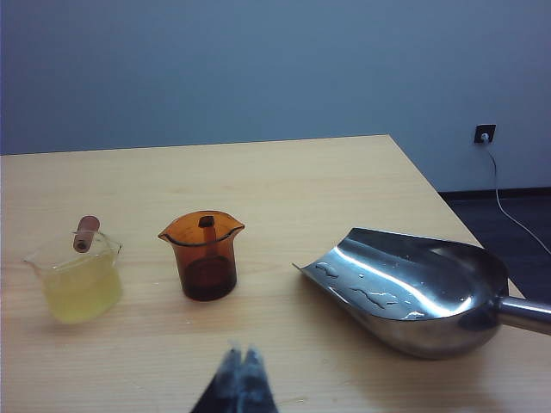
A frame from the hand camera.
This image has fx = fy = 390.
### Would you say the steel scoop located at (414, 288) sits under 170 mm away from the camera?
no

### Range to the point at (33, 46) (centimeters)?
168.4

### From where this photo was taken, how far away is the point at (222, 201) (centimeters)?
51.2

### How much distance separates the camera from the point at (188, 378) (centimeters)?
27.6

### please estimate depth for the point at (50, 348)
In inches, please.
12.0

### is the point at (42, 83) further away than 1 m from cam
yes

